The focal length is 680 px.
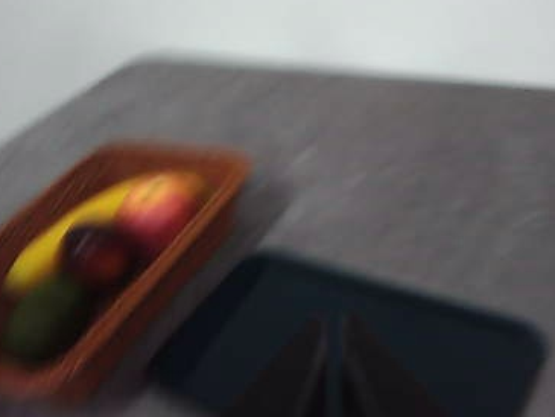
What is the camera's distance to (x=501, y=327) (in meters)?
0.501

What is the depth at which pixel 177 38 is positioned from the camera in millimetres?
1012

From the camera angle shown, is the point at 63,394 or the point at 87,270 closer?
the point at 63,394

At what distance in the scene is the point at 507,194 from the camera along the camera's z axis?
0.629 m

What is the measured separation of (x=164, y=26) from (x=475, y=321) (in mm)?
684

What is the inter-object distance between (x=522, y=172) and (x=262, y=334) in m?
0.299

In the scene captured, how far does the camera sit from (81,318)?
58.1 centimetres

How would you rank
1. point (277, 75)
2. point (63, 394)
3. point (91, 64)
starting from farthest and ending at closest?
point (91, 64) → point (277, 75) → point (63, 394)

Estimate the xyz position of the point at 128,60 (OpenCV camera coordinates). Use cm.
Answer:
(-23.2, -23.2, 108.2)

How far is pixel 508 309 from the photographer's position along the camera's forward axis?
519mm

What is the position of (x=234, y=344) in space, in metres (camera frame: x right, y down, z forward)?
(-0.033, 0.106, 0.548)

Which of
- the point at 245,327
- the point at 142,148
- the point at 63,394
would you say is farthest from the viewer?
the point at 142,148

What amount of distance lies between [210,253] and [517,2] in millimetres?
428

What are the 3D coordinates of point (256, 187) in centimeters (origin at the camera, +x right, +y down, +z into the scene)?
(-2.2, -2.2, 71.9)

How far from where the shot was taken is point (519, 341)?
48.8cm

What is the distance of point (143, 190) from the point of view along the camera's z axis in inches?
24.31

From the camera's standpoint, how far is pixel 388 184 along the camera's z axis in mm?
678

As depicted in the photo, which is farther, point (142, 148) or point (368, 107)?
point (368, 107)

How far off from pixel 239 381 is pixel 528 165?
1.149ft

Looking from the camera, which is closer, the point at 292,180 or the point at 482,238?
the point at 482,238

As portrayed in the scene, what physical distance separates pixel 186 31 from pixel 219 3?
0.082m

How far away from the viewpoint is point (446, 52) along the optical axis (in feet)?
2.658

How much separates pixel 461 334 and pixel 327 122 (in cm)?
36.0
